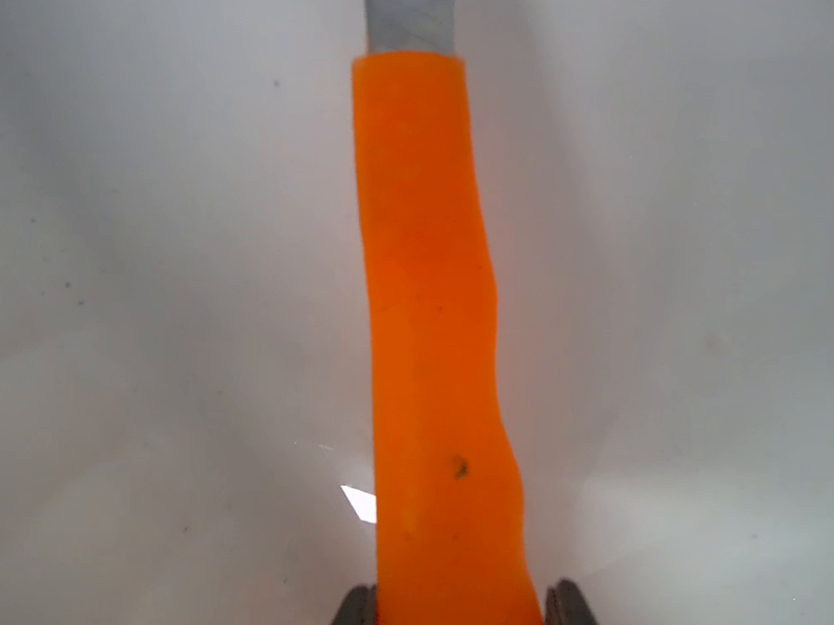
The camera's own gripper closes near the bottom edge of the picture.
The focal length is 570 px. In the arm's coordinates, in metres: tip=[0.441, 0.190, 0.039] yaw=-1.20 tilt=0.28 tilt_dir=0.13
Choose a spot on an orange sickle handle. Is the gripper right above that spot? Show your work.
Orange sickle handle: at (462, 622)
Going straight down, the gripper lands at: (465, 617)
Offset right in the image ≈ -0.001 m
Offset up in the image ≈ 0.013 m
Image right, in the arm's axes = (cos(yaw), sin(yaw)) = (cos(-1.20), sin(-1.20)) = (0.362, -0.932)
Image up, in the arm's axes = (-sin(yaw), cos(yaw)) = (0.932, 0.362)
Move = offset right · image right + offset up · image up = -0.001 · (0.362, -0.932) + 0.013 · (0.932, 0.362) = (0.012, 0.006) m
Target = tip + move = (0.441, 0.190) + (0.012, 0.006) = (0.453, 0.196) m
Distance to move = √(0.012² + 0.006²) = 0.013 m
Lined up (within 0.02 m)? 0.013 < 0.02, so yes
